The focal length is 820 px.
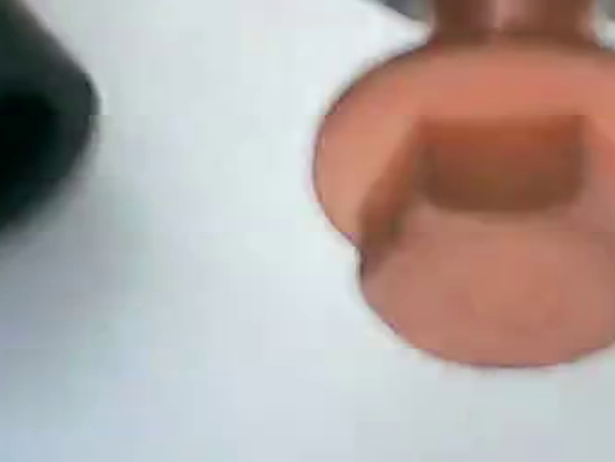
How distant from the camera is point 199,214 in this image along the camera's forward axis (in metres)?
0.173

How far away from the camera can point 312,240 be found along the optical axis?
17.6 cm

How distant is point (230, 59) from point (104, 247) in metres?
0.052

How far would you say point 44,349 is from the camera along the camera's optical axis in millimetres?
195

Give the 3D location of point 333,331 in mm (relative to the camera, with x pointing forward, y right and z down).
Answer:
(190, 6, 23)

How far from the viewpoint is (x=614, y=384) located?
195mm

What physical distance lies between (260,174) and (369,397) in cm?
6.5

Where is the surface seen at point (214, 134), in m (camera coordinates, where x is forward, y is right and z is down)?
(0.163, -0.019, -0.019)

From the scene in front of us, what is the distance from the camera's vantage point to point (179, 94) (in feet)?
0.521

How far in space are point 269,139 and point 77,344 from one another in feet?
0.233

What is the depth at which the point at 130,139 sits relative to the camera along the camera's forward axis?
0.539 feet

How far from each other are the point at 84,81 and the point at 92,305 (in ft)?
0.185

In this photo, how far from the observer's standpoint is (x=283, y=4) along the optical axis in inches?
5.84

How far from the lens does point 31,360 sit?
0.647 ft

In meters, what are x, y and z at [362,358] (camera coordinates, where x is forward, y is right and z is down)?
(0.194, 0.013, 0.029)

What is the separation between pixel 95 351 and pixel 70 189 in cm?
4.4

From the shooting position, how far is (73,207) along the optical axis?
6.82 inches
